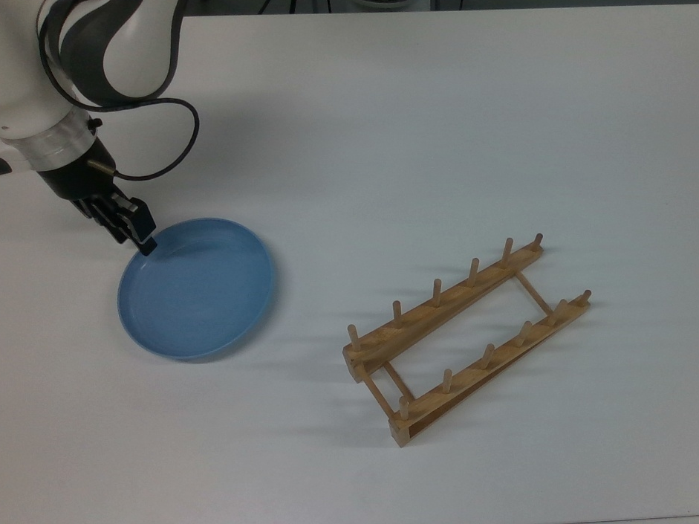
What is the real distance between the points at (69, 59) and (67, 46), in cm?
1.1
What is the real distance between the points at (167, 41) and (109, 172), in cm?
20.3
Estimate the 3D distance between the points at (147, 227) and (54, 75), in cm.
20.9
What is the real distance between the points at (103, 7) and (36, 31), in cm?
9.7
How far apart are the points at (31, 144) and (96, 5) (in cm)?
16.9
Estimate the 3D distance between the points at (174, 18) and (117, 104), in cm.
10.0
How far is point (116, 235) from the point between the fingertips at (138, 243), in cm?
2.8
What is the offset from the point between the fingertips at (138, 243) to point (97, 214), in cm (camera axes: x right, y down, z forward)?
-2.8, -3.5, -5.0
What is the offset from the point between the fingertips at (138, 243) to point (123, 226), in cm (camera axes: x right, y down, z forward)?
1.2, -2.0, -6.7
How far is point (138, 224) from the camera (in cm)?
79.0
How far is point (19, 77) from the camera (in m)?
0.630
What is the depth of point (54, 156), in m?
0.697
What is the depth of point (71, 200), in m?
0.754
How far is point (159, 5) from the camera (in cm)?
62.2
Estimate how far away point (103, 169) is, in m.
0.752
